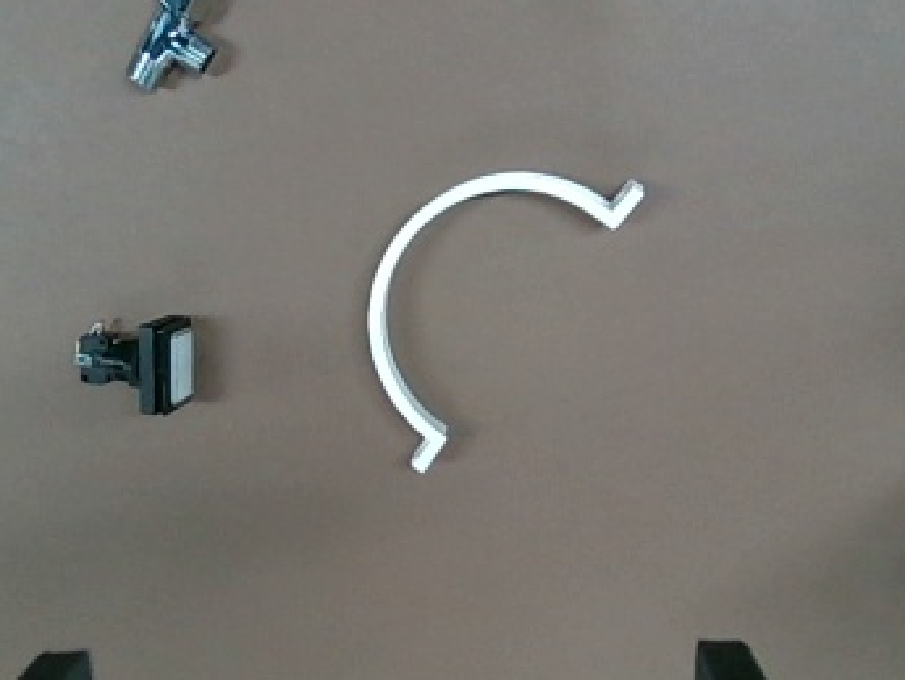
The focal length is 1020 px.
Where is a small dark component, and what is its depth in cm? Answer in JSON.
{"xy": [150, 361], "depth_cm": 55.7}
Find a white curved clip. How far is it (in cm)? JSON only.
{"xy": [523, 179], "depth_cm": 54.9}
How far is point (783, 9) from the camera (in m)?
0.542
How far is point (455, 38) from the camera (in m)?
0.549
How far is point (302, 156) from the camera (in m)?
0.560
